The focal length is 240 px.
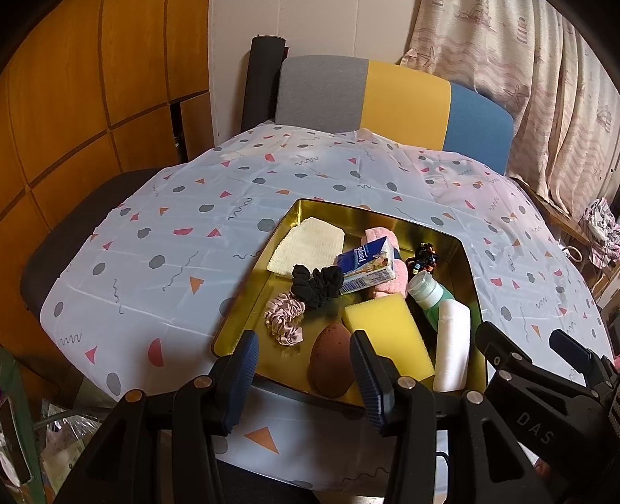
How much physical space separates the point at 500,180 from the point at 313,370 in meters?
0.88

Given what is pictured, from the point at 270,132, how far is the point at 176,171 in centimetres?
38.7

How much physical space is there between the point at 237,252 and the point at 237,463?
288mm

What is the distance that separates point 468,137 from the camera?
82.7cm

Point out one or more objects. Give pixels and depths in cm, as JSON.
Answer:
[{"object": "green bottle", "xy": [431, 292], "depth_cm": 25.5}, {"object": "yellow sponge", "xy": [388, 331], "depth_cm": 22.7}, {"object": "gold tray", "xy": [246, 296], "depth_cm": 25.7}, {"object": "white block", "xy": [452, 343], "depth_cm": 20.2}, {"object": "brown egg-shaped sponge", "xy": [333, 366], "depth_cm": 20.3}, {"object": "blue-white carton", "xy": [368, 264], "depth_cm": 27.3}]

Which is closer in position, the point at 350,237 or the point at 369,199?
the point at 350,237

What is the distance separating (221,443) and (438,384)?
0.735 feet

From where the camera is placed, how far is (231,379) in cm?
7.4

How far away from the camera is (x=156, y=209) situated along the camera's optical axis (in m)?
0.44

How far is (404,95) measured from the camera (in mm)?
813

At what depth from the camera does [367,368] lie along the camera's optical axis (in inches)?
3.29

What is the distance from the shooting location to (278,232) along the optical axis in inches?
12.88

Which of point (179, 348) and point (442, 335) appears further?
point (179, 348)

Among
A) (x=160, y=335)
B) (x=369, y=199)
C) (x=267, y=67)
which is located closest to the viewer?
(x=160, y=335)

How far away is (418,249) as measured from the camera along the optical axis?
13.70 inches

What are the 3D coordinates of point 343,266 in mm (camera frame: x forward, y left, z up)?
(300, -42, -18)

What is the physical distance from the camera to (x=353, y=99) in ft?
2.85

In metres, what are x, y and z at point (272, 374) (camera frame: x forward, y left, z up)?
(0.225, 0.038, -0.126)
